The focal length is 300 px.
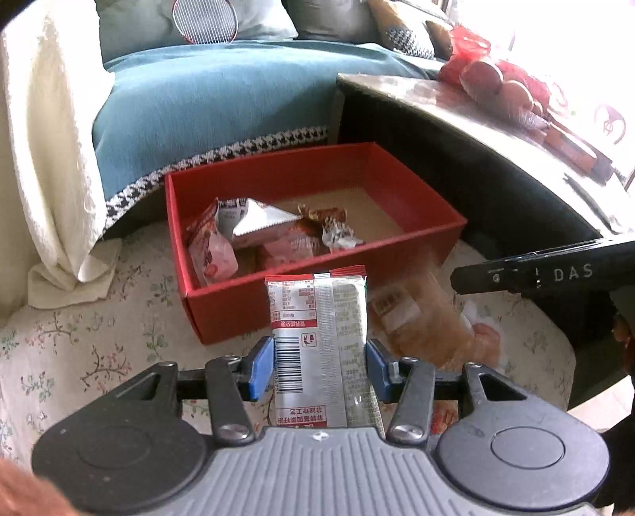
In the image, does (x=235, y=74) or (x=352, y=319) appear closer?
(x=352, y=319)

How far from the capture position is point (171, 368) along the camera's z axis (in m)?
0.085

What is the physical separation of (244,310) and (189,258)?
105 mm

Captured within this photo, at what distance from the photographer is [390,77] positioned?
0.459 meters

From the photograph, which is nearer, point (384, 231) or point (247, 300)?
point (247, 300)

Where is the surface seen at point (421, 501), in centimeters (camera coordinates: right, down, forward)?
(1.8, 4.1, 4.0)

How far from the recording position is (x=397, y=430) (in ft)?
0.204

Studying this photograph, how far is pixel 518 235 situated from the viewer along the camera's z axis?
315 mm

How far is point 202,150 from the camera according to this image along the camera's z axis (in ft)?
0.986

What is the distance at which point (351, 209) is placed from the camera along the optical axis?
1.261 ft

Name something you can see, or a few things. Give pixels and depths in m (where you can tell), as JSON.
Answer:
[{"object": "blue sofa cover", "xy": [206, 111], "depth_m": 0.283}, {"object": "red box", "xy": [238, 301], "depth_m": 0.212}, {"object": "floral cloth", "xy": [79, 349], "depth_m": 0.204}, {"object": "dark table", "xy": [457, 115], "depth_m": 0.347}, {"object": "white throw", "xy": [52, 139]}]

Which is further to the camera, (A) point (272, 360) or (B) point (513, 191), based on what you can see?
(B) point (513, 191)

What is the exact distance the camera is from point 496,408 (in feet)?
0.207

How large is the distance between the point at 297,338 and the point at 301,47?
2.468ft

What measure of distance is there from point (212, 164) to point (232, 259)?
0.136 meters

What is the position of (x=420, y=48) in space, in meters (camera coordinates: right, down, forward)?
(0.473, -1.060, 1.020)

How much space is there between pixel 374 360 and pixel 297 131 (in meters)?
0.372

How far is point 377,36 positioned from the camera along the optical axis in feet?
3.342
